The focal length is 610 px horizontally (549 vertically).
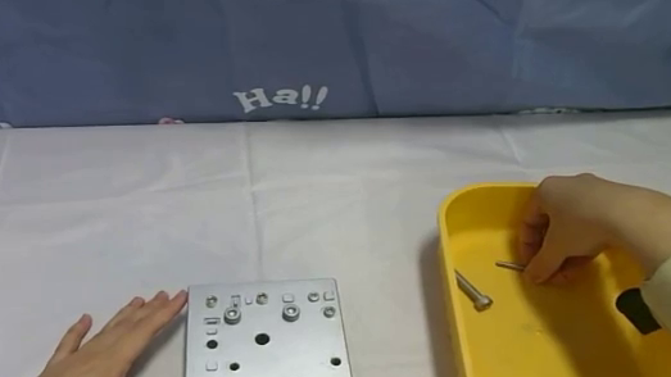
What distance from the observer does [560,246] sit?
19.46 inches

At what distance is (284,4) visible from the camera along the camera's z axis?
21.74 inches

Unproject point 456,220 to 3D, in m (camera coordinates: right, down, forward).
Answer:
(0.105, 0.033, 0.569)

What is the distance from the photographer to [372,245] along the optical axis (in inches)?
22.56

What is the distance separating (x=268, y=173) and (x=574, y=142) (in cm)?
32.6

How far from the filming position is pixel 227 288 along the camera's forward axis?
1.555 feet

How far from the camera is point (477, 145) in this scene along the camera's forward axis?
687 millimetres

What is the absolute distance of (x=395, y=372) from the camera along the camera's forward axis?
481 millimetres

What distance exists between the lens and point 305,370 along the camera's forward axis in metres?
0.430

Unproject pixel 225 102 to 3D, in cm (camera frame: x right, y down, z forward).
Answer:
(-12.0, -10.4, 66.5)

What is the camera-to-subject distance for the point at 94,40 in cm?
58.6

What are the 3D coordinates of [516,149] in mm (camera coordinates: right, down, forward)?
(186, -44, 687)

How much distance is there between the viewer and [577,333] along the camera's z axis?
1.674 ft
